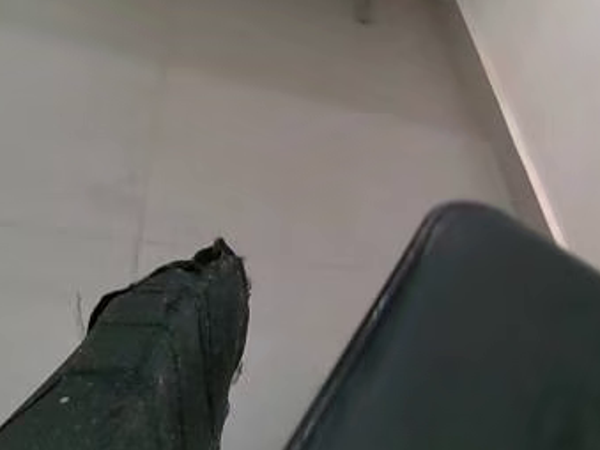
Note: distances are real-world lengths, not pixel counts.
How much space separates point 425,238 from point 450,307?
76mm

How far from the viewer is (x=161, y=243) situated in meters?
1.042

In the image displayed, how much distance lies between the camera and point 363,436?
450 millimetres

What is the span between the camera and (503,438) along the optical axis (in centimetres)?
47.4

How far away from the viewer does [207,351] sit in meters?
0.092

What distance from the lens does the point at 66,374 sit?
0.077 metres

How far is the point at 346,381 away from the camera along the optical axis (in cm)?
47.7

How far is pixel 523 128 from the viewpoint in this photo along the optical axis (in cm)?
129.8

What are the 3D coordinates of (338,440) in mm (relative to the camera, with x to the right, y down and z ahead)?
(25, 130, 445)

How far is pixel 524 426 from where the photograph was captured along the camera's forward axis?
0.486 m

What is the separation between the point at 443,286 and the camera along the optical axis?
0.556 meters

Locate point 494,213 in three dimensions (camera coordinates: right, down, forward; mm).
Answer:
(177, -10, 639)

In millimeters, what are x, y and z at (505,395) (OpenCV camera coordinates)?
(145, 120, 499)
